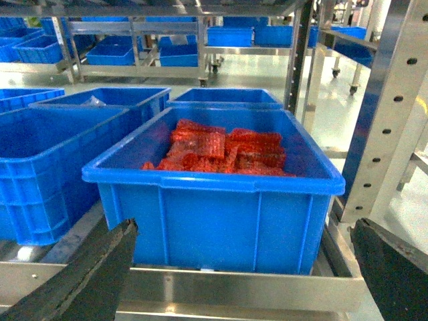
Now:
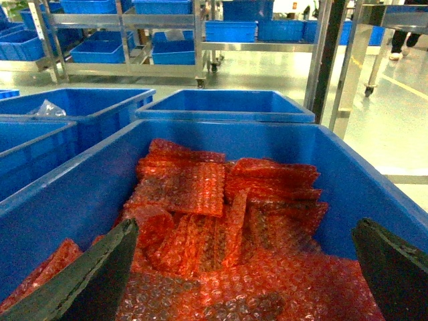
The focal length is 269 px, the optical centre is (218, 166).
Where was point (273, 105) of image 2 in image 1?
[261, 99]
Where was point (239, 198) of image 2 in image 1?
[233, 149]
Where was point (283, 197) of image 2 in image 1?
[260, 151]
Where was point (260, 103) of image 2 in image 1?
[252, 97]
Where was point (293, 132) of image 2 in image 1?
[269, 115]
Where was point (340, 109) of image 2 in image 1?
[307, 104]
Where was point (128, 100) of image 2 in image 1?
[155, 96]
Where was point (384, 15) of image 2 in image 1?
[335, 39]
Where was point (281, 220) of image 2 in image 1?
[258, 163]
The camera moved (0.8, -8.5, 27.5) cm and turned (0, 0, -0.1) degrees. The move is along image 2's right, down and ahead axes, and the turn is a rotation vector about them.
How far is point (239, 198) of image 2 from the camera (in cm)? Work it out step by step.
Same point in image 1: (233, 149)
Lens distortion: small
With the camera's turn undone = (233, 149) rotated by (0, 0, 0.1) degrees = (233, 149)
Parallax in y = 149 - 198 = -49 px
Pixels from centre = 149 - 166 = -17 px
Depth = (focal length · move down - pixels from centre · move ahead) / parallax = (269 · (-8.5) - (-17) · 27.5) / (-49) = (-2286.5 - (-467.5)) / (-49) = -1819 / (-49) = 37.1 cm
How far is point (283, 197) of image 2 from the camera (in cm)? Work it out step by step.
Same point in image 1: (260, 151)
Lens distortion: small
With the camera's turn undone = (260, 151) rotated by (0, 0, 0.1) degrees = (260, 151)
Parallax in y = 151 - 197 = -46 px
Pixels from centre = 151 - 166 = -15 px
Depth = (focal length · move down - pixels from centre · move ahead) / parallax = (269 · (-8.5) - (-15) · 27.5) / (-46) = (-2286.5 - (-412.5)) / (-46) = -1874 / (-46) = 40.7 cm
